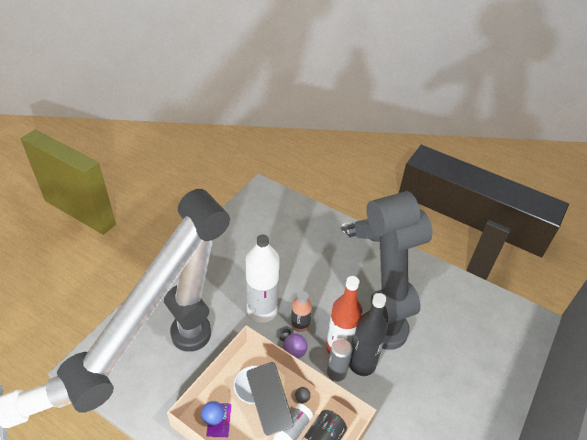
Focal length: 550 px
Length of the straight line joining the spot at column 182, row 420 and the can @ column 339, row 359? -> approx. 0.42 m
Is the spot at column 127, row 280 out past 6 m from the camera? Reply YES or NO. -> NO
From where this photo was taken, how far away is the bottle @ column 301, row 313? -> approx. 1.49 m
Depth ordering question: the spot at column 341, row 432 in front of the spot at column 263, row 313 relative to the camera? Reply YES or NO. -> YES
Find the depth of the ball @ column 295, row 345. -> approx. 1.46 m
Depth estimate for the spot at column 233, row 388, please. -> approx. 1.43 m
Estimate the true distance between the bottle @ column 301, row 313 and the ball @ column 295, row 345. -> approx. 0.09 m
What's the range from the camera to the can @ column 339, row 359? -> approx. 1.38 m
